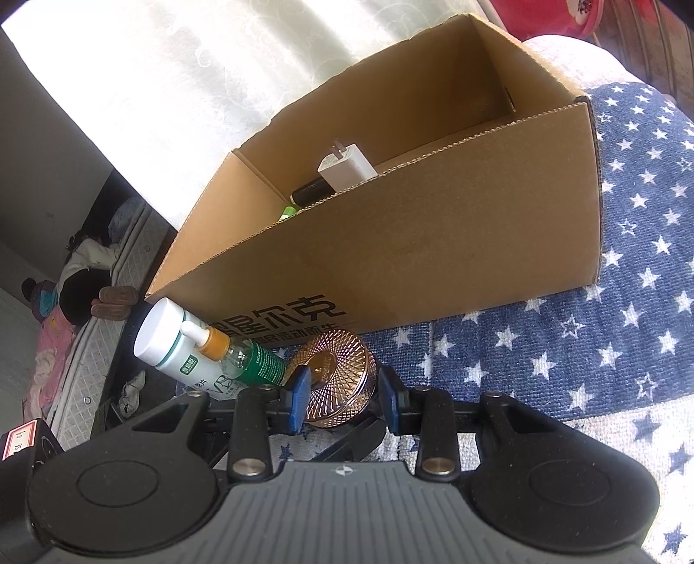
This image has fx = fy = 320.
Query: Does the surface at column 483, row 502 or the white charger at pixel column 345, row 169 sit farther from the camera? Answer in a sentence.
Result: The more distant is the white charger at pixel column 345, row 169.
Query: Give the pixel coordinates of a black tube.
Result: column 309, row 191
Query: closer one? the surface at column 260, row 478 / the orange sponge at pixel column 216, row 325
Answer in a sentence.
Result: This photo doesn't show any orange sponge.
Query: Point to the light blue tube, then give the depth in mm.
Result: I'd need a view that shows the light blue tube, and this one doesn't.
